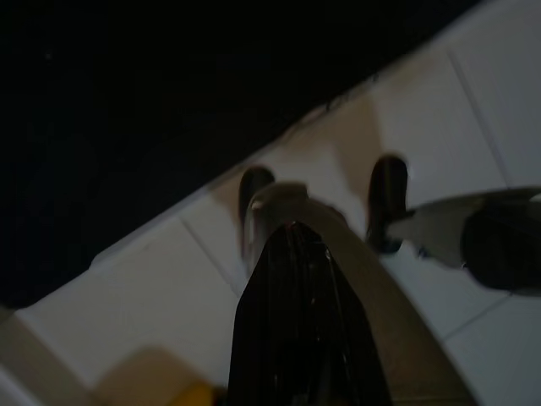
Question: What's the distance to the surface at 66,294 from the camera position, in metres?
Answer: Around 0.653 m.

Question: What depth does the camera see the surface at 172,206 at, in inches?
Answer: Around 25.2 in.

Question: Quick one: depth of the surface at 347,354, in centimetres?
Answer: Around 6.6 cm.

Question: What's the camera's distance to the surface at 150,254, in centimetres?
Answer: Around 66.0 cm.

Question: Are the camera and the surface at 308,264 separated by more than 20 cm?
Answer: No.

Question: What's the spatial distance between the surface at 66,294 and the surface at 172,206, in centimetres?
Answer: Around 27.4 cm.

